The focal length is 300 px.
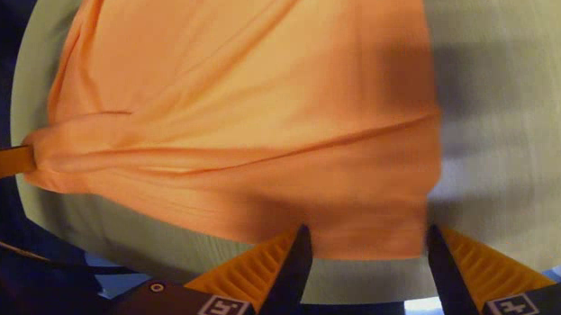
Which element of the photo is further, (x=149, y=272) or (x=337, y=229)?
(x=149, y=272)

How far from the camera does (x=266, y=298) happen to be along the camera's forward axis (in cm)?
9.3

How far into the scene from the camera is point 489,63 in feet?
0.36

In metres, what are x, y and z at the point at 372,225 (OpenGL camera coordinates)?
(0.044, -0.040, -0.137)

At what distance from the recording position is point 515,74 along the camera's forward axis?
0.10m

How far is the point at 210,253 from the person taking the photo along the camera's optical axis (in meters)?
0.17

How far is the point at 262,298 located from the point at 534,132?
0.15 m

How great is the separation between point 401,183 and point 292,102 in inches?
2.81

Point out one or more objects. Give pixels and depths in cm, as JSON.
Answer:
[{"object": "shirt", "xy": [236, 62], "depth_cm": 15.7}]

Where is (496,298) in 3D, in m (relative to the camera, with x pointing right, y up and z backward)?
(0.064, -0.058, -0.066)

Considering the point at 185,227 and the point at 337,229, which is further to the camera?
the point at 185,227

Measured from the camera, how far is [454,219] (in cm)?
12.3

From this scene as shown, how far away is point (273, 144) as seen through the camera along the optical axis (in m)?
0.15

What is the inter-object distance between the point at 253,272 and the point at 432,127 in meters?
0.11

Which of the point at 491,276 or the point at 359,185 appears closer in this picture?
the point at 491,276

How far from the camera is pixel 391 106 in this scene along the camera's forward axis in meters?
0.13

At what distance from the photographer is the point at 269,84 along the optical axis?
150 mm

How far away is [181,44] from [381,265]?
0.631 ft
